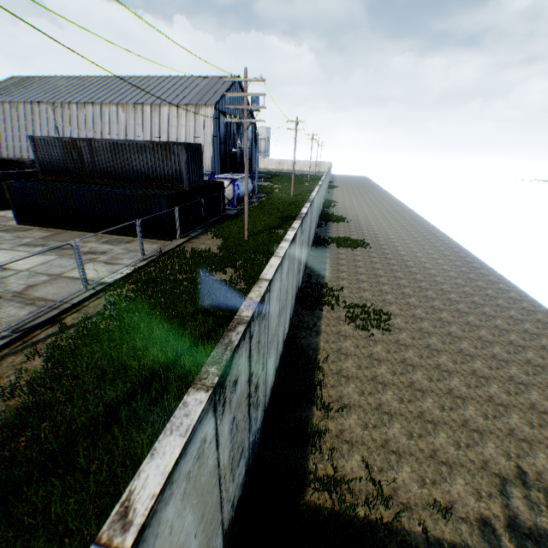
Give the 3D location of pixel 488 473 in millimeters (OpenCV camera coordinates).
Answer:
(4419, 4119, 5645)

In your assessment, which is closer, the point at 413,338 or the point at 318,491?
the point at 318,491

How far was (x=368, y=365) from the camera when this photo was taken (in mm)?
8422

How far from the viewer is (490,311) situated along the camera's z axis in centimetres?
1177

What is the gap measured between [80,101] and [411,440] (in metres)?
59.8

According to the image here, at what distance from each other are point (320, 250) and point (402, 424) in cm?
1270

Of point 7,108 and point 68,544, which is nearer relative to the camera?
point 68,544

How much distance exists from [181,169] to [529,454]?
20.5 m

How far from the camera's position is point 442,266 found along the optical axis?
16391 mm

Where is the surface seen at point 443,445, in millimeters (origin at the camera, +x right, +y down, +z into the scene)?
(3802, 3860, 6160)

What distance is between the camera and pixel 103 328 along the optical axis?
9.01m

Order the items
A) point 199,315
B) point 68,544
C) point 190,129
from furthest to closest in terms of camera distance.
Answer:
point 190,129, point 199,315, point 68,544

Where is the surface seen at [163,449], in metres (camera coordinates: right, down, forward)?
(-0.82, 1.31, 2.04)

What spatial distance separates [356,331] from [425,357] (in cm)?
229

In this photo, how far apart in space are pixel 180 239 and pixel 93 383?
12.6m

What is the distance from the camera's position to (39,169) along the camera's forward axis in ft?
68.1

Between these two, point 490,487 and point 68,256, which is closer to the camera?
point 490,487

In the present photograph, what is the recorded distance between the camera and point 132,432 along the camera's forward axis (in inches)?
233

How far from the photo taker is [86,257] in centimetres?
1493

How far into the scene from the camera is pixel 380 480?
5219 millimetres

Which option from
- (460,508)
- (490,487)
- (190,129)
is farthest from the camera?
(190,129)

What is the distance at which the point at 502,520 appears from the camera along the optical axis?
4.93 metres

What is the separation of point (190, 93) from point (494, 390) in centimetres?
5152
